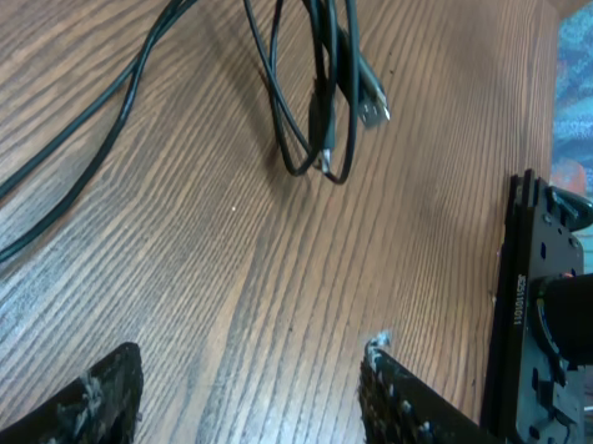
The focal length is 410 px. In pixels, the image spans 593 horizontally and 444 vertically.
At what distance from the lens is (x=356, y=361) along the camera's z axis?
255 millimetres

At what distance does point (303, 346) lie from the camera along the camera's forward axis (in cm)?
23.8

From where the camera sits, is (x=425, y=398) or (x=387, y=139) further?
(x=387, y=139)

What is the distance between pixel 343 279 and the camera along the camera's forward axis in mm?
269

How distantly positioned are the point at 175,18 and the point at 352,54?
0.429ft

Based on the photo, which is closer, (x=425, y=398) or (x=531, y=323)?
(x=425, y=398)

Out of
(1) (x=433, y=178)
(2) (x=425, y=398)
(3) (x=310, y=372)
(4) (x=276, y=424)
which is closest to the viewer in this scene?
(2) (x=425, y=398)

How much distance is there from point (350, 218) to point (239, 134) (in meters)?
0.097

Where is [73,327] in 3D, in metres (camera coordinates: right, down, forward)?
(-0.102, 0.048, 0.175)

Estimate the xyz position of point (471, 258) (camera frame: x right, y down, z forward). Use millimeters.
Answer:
(143, 31, 350)

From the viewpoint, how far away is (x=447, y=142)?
38.4 cm

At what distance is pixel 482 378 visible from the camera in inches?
12.27

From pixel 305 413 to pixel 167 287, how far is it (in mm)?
103

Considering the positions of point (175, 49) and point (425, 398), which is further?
point (175, 49)

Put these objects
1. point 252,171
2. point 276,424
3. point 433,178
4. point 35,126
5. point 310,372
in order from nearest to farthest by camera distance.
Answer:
point 35,126
point 276,424
point 310,372
point 252,171
point 433,178

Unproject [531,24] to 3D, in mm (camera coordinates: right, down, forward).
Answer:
(322, -273, 589)

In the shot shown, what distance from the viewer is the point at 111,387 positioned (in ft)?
0.238

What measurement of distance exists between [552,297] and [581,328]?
0.028 metres

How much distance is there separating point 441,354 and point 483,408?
5.0cm

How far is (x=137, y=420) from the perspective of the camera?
0.179 m

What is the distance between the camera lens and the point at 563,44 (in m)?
0.715

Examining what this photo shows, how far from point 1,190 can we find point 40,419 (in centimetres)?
16.0

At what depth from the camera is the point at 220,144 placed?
9.83 inches
